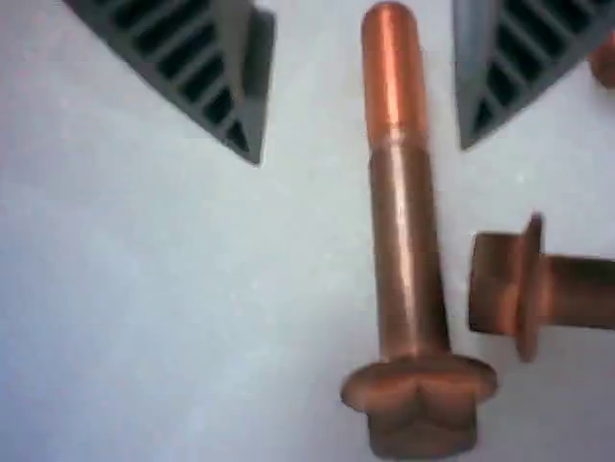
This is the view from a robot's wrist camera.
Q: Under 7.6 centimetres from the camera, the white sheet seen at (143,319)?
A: no
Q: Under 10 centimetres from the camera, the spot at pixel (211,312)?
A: no
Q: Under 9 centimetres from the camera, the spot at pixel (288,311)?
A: no
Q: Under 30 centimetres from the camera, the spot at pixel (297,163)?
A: yes
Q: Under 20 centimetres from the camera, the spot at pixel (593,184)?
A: yes
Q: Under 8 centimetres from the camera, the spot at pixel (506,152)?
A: no
